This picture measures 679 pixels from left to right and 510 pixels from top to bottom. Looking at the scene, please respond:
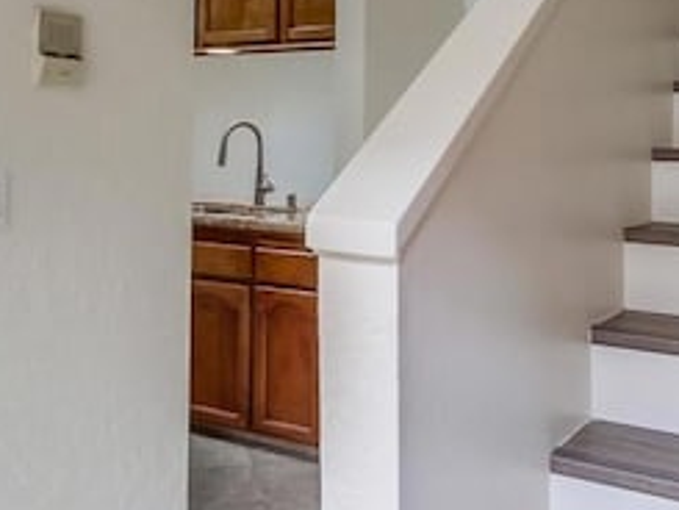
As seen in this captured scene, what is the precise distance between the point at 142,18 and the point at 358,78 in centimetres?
117

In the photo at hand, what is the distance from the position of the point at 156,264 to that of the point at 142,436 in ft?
1.41

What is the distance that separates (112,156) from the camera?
219 centimetres

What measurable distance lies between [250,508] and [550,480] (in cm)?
187

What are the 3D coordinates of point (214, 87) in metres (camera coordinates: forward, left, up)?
(4.89, 0.68, 0.92)

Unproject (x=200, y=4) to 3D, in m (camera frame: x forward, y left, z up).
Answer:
(4.56, 0.72, 1.30)

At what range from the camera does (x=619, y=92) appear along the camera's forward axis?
5.90 ft

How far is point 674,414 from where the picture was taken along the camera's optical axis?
5.42ft

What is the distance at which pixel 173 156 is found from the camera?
7.79 ft

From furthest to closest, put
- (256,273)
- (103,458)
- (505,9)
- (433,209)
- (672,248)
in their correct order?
(256,273) > (103,458) > (672,248) > (505,9) > (433,209)

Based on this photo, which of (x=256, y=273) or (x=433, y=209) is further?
(x=256, y=273)

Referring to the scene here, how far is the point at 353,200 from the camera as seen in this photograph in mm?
1140

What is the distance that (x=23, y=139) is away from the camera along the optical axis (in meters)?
1.97

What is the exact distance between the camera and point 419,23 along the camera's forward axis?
138 inches

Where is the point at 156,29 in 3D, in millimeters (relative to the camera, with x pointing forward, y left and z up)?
(2266, 468, 579)

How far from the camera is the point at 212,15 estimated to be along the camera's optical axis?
4.53 m

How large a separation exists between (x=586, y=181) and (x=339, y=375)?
72 centimetres

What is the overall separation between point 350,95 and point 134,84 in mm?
1181

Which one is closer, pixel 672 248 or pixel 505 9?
pixel 505 9

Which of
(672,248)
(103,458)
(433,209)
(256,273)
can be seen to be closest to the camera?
(433,209)

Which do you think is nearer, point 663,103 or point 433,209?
point 433,209

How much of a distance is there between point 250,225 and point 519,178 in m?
2.37

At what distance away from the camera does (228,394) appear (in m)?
3.89
